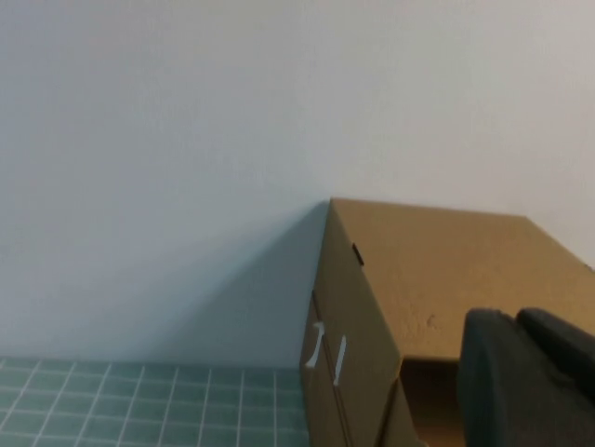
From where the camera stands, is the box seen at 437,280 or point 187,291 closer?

The box seen at 437,280.

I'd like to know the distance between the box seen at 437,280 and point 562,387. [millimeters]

422 millimeters.

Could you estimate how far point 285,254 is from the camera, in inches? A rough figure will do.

27 inches.

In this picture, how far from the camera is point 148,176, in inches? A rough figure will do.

25 inches.

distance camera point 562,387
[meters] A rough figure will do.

0.09 meters.

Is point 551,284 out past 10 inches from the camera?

Yes.

